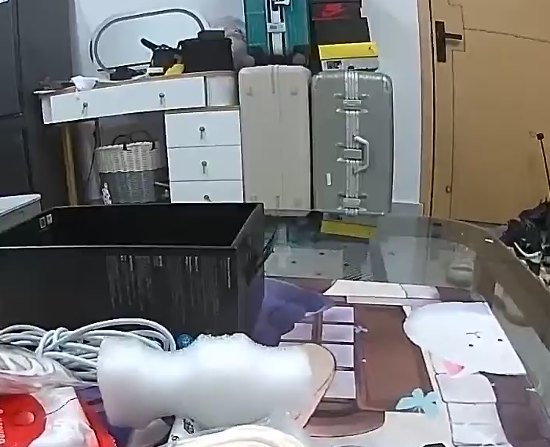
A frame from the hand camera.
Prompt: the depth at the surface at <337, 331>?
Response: About 31.7 cm.

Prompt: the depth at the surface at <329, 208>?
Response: About 210.1 cm.

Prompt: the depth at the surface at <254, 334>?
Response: About 31.1 cm.

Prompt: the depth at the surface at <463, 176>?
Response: About 244.9 cm.

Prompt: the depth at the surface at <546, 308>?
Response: About 36.7 cm.

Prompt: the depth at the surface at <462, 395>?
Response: About 24.0 cm.

